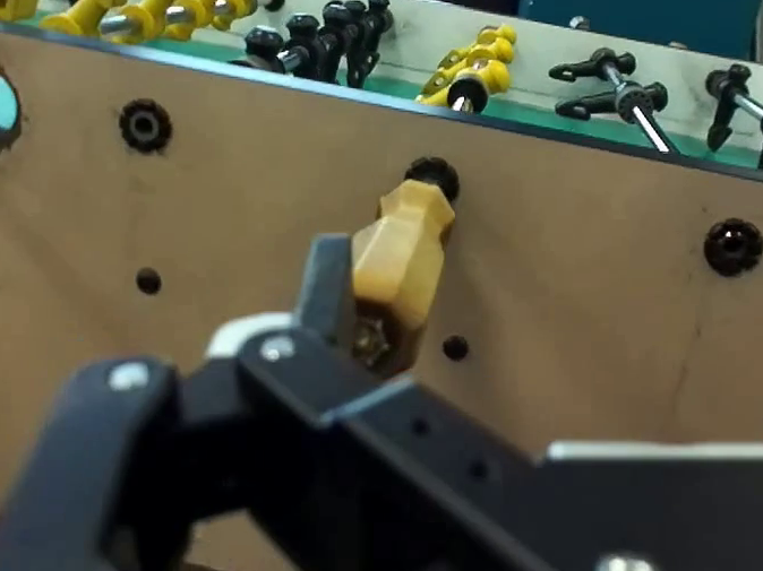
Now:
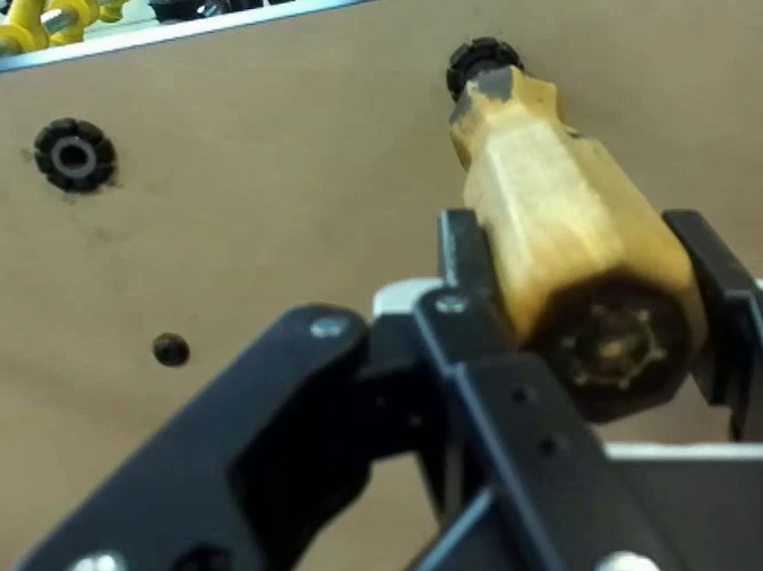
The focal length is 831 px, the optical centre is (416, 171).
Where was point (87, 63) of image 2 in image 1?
[178, 71]
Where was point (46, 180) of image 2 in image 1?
[120, 133]
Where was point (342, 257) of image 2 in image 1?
[289, 266]
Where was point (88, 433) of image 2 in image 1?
[68, 316]
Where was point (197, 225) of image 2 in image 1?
[203, 203]
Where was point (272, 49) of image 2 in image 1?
[299, 109]
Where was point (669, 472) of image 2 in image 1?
on the gripper
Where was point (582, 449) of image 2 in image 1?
on the gripper
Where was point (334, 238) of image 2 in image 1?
[289, 251]
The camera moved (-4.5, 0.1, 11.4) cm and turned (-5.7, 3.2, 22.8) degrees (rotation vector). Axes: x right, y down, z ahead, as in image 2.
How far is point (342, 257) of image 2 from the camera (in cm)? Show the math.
Same point in image 1: (289, 266)
Lens distortion: small
With the camera's turn undone = (289, 266) rotated by (5.7, -3.2, -22.8) degrees = (274, 236)
Shift in x = 274 - 342 = -68 px
Pixels from centre = 274 - 416 = -142 px
Depth = (focal length · move right - pixels from centre · move ahead) / shift = (831 · (-4.5) - (-142) · 11.4) / (-68) = (-3739.5 - (-1618.8)) / (-68) = -2120.7 / (-68) = 31.2 cm
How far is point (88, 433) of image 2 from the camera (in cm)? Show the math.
Same point in image 1: (68, 316)
Lens distortion: small
With the camera's turn undone = (68, 316) rotated by (5.7, -3.2, -22.8) degrees = (89, 369)
Shift in y = 369 - 433 = -64 px
Pixels from centre = 369 - 171 = 198 px
Depth = (focal length · move down - pixels from centre · move ahead) / shift = (831 · 0.1 - 198 · 11.4) / (-64) = (83.1 - 2257.2) / (-64) = -2174.1 / (-64) = 34.0 cm
